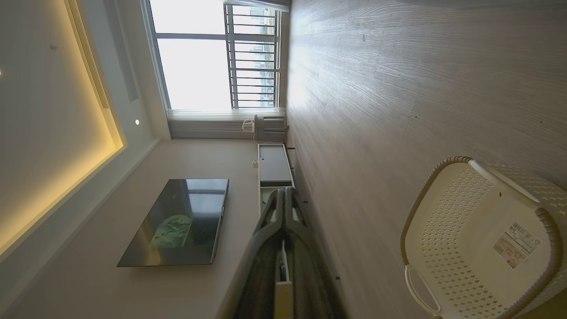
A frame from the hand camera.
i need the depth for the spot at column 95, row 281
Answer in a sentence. Measured from the camera, the spot at column 95, row 281 is 159.1 cm away.
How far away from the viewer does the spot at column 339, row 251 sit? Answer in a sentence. The spot at column 339, row 251 has a depth from the camera of 137.8 cm.
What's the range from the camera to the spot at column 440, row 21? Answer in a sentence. From the viewpoint of this photo, the spot at column 440, row 21 is 55.2 cm away.
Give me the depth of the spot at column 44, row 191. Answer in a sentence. The distance from the camera to the spot at column 44, row 191 is 200.6 cm.
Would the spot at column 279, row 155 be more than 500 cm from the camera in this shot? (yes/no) No.
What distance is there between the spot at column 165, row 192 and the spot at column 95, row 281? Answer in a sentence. The estimated distance from the spot at column 95, row 281 to the spot at column 165, row 192 is 95.8 cm.
